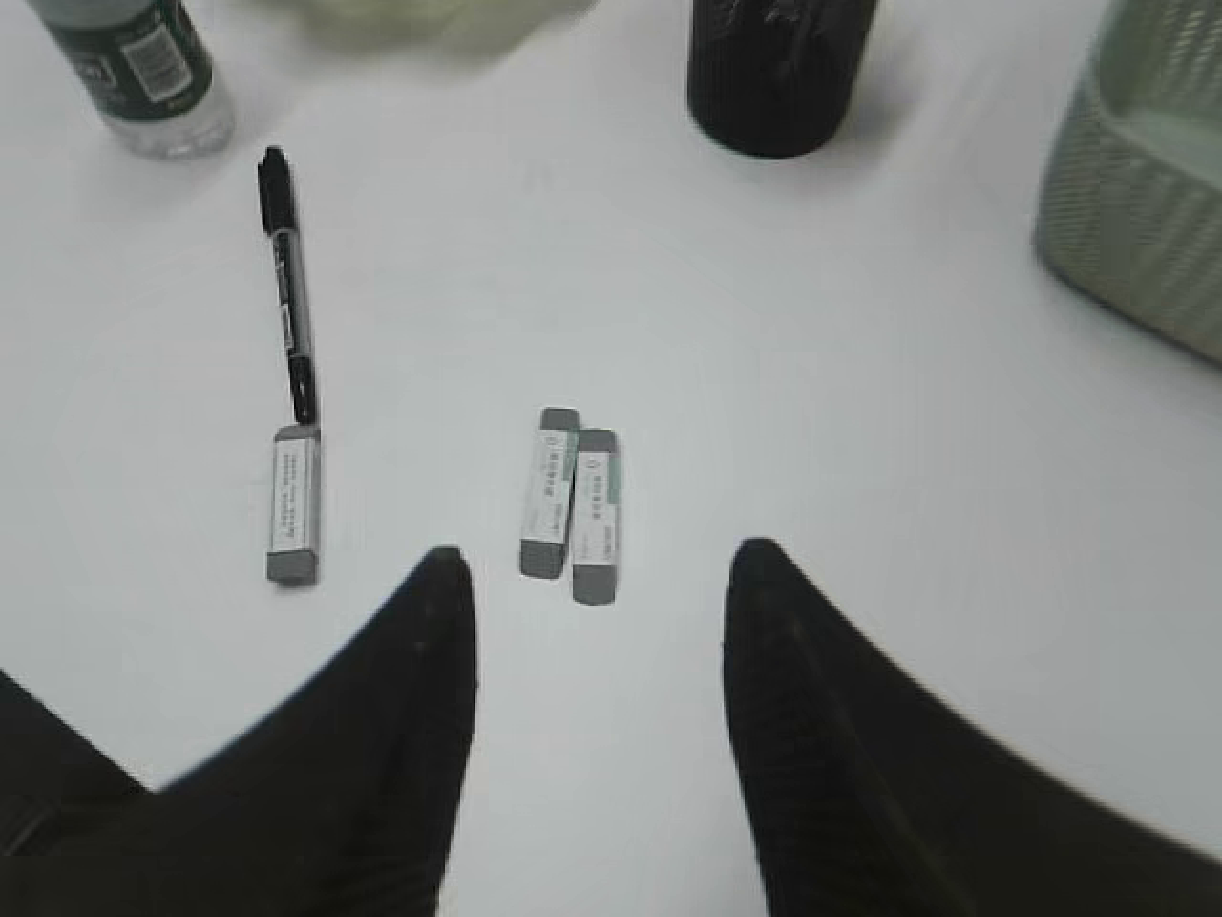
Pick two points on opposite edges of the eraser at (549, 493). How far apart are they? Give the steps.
Actual size ≈ 6.2 cm
Edges: (540, 578), (558, 409)
Apparent size = √((558 - 540)² + (578 - 409)²) = 170 px
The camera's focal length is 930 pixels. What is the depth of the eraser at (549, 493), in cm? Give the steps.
Depth = focal length · actual size / apparent size = 930 · 6.2 / 170 = 33.9 cm
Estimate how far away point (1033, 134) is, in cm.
41.3
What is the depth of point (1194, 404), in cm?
35.3
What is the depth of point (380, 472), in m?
0.34
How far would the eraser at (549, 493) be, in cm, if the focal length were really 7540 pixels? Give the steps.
Depth = focal length · actual size / apparent size = 7540 · 6.2 / 170 = 275.0 cm
